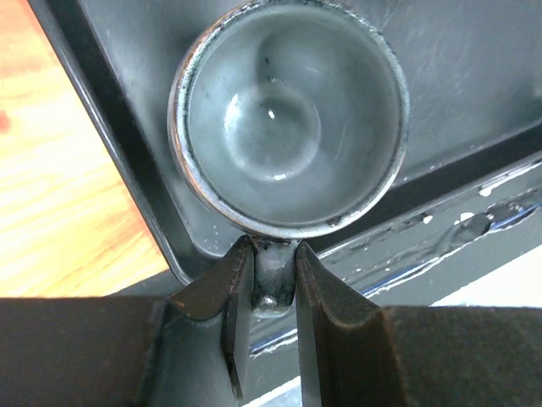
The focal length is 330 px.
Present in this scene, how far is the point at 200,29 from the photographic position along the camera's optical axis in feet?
0.559

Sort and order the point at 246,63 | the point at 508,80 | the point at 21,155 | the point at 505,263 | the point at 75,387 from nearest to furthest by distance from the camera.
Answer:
the point at 75,387, the point at 246,63, the point at 21,155, the point at 508,80, the point at 505,263

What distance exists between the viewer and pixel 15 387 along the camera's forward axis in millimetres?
29

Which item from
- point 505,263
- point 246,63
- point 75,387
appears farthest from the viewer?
point 505,263

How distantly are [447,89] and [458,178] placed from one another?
6.7 cm

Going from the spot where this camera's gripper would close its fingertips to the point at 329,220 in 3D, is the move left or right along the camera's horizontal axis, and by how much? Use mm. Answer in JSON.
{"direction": "right", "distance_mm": 20}

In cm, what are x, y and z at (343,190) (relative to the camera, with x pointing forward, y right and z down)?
(12.9, 2.6, -0.6)

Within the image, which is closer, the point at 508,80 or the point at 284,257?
the point at 284,257

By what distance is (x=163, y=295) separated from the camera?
8.84 inches

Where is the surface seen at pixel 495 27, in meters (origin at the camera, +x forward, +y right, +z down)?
(0.228, 0.153, -0.125)

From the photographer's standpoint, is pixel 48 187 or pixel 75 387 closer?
pixel 75 387

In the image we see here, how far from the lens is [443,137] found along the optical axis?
0.818 feet

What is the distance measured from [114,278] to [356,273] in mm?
181

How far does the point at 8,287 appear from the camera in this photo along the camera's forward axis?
18.8 cm

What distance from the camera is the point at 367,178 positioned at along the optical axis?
0.409ft

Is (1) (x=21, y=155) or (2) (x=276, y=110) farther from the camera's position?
(1) (x=21, y=155)

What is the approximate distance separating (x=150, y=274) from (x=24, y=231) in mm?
73

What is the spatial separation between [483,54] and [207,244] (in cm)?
23.5

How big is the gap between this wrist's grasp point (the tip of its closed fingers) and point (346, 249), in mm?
126

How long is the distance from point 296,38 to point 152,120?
0.096 metres

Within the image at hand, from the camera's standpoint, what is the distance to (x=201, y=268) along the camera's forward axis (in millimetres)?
208

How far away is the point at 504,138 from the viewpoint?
26.9 centimetres

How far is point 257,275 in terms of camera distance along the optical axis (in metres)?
0.127

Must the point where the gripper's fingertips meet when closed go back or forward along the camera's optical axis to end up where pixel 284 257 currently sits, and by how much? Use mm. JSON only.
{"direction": "back", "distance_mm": 22}

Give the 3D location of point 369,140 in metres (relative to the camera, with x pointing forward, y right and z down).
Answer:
(0.129, 0.036, -0.026)

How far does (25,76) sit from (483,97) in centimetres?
29.1

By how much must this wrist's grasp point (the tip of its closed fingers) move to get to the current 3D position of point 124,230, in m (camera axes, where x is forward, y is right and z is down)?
(0.048, -0.091, -0.004)
